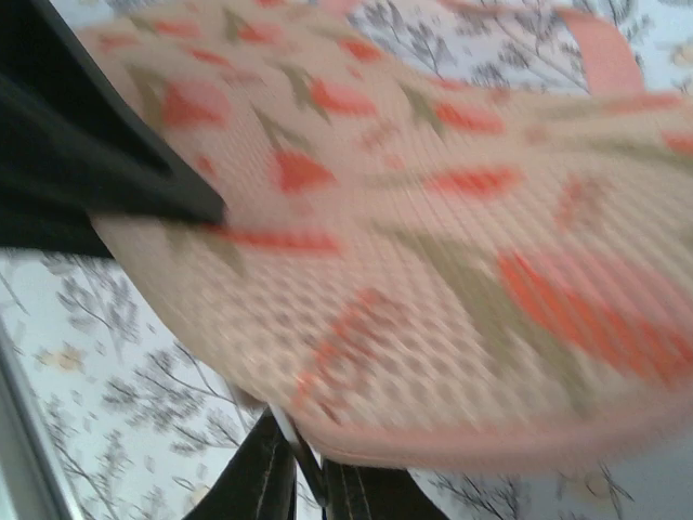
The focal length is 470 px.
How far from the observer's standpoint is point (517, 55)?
0.23 meters

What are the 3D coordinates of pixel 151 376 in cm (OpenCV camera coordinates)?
(-8.6, 5.1, 19.7)

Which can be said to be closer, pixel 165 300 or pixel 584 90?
pixel 165 300

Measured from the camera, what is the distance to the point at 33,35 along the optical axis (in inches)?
3.68

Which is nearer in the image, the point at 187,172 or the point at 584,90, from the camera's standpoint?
the point at 187,172

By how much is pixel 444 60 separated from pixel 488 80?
2.6 cm

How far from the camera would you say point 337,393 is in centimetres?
7.4

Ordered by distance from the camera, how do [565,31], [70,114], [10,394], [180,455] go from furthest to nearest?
[565,31], [10,394], [180,455], [70,114]

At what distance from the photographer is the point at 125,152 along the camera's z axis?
97mm

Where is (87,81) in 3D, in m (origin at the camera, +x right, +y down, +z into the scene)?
(-0.055, -0.038, 0.095)

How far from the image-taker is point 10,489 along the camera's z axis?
0.19 metres

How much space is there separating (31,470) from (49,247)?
0.542 ft

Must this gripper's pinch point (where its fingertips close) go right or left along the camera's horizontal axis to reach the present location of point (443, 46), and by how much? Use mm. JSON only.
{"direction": "right", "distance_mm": 55}

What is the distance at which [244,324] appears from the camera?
0.08m

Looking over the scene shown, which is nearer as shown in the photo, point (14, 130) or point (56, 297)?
point (14, 130)

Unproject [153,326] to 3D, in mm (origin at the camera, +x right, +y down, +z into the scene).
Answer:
(-89, 31, 207)

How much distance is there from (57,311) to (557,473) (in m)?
0.23

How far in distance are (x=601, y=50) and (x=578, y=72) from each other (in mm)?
16

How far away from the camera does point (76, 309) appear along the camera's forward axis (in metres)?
0.22

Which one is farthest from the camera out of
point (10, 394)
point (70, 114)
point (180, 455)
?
point (10, 394)

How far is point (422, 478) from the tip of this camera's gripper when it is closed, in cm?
8.4

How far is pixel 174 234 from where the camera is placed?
0.295 ft

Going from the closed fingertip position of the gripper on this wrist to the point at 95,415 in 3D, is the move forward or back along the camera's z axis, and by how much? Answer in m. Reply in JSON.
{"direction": "forward", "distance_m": 0.099}

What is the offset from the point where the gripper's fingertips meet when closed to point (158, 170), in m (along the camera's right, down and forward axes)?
(-0.034, -0.054, 0.002)

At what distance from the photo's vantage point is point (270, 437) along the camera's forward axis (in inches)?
2.93

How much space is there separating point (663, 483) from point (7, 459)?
25.2 cm

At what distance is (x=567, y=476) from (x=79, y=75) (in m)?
0.18
